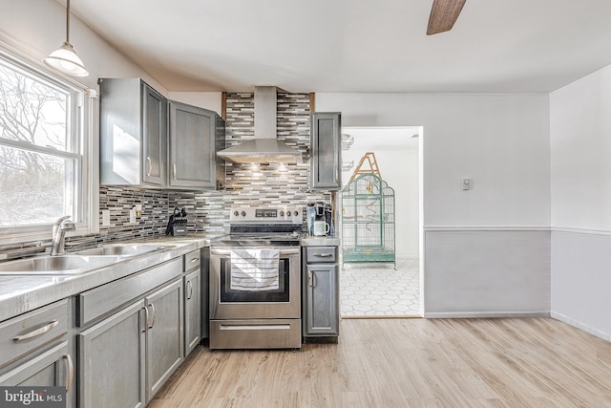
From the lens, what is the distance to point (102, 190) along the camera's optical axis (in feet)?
7.43

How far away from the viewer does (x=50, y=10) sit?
5.90 feet

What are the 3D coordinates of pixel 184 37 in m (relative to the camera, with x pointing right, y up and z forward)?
(-0.89, 1.22, 2.25)

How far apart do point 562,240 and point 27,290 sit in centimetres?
420

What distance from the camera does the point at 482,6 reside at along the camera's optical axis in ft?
6.17

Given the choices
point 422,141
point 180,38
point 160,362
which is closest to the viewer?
point 160,362

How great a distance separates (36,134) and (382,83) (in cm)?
279

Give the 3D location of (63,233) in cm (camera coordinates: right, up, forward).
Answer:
(-135, -17, 171)

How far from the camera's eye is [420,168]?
3391 millimetres

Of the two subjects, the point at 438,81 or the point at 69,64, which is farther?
the point at 438,81

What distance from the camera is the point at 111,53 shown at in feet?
7.79

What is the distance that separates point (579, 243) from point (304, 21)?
3274mm

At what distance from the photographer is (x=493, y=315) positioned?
3268mm

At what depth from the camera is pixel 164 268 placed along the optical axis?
1.95 metres

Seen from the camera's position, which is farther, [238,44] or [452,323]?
[452,323]

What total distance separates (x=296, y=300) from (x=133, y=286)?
133 centimetres

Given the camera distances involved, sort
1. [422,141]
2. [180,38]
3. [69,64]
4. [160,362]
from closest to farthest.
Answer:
[69,64] < [160,362] < [180,38] < [422,141]

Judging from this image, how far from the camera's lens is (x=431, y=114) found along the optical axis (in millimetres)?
3354

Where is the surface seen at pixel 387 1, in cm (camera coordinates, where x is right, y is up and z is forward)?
(49, 121, 184)

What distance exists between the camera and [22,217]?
66.1 inches

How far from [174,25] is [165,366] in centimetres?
225

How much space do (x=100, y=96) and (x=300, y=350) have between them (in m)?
2.49

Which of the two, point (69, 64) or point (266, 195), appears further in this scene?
point (266, 195)
